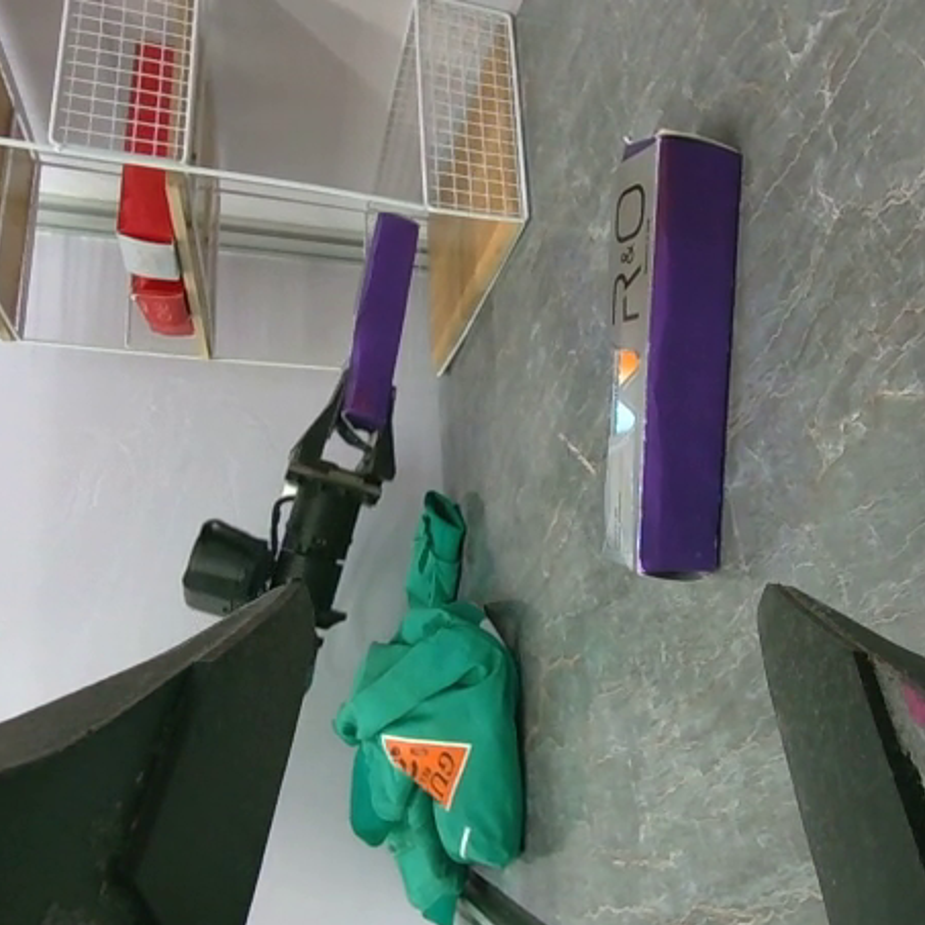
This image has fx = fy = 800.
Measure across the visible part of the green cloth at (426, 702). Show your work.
Physical size ≈ 39.1 cm
Opposite edges: (418, 524), (436, 924)
Size in the image = √((436 − 418)² + (924 − 524)²) = 400 px
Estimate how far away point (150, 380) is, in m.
0.86
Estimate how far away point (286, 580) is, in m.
0.67
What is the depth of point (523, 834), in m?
0.60
